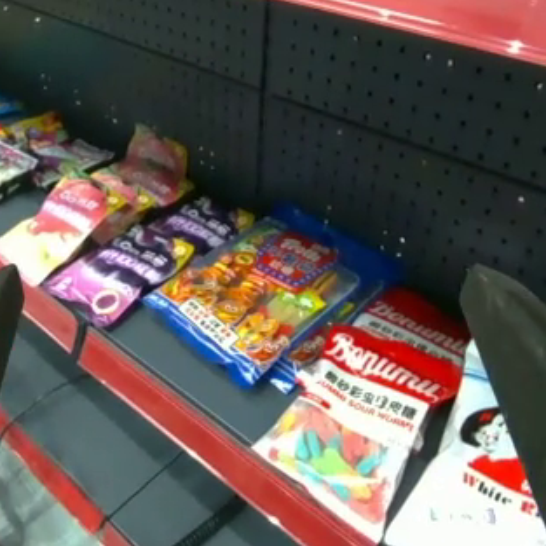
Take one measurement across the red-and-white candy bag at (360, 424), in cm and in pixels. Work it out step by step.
Physical span ≈ 10.2 cm
Edge pixels: (300, 394), (409, 449)
Apparent span = sqrt((409 - 300)^2 + (449 - 394)^2) = 122 px
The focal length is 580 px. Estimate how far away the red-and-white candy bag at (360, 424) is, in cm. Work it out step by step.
Depth = focal length * physical span / apparent span = 580 * 10.2 / 122 = 48.5 cm
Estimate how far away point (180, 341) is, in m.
0.612
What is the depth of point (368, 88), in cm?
58.3
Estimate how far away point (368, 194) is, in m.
0.651
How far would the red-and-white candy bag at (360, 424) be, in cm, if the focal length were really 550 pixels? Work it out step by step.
Depth = focal length * physical span / apparent span = 550 * 10.2 / 122 = 46.0 cm
